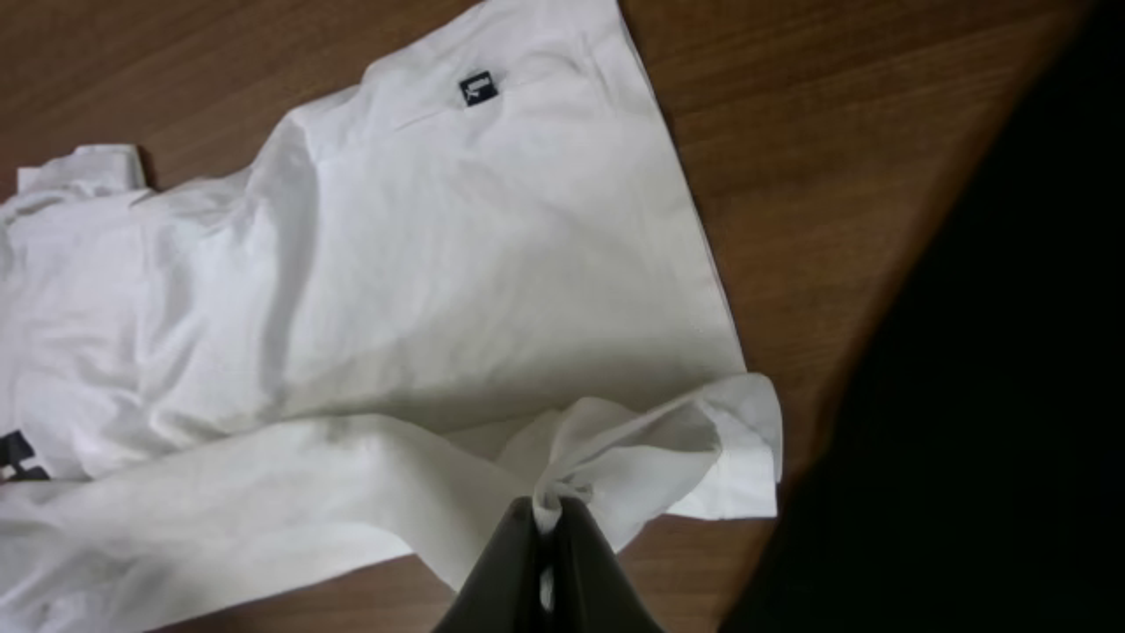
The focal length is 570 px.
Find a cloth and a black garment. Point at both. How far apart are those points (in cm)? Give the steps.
Cloth: at (370, 336), depth ~ 33.0 cm
Black garment: at (951, 526), depth ~ 25.6 cm
Difference across the image ~ 30.0 cm
Depth difference = 33.0 - 25.6 = 7.4 cm
Straight-line distance = sqrt(difference across the image**2 + depth difference**2) = sqrt(30.0**2 + 7.4**2) = 30.9 cm
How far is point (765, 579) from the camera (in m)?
0.286
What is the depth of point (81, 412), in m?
0.391
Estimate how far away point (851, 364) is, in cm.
26.5
